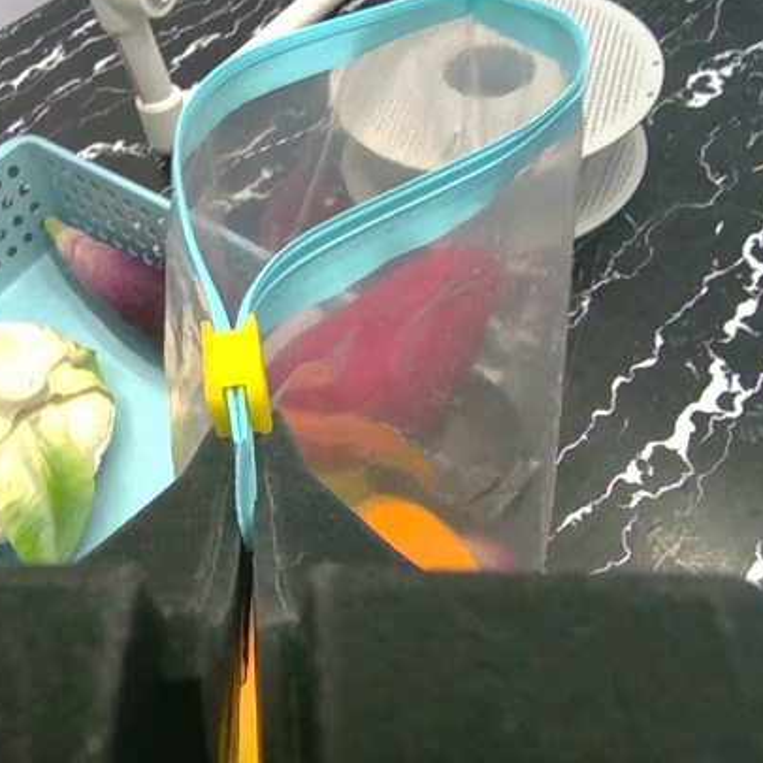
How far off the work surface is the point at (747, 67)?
0 mm
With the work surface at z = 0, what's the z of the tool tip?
256 mm
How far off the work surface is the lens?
380 mm
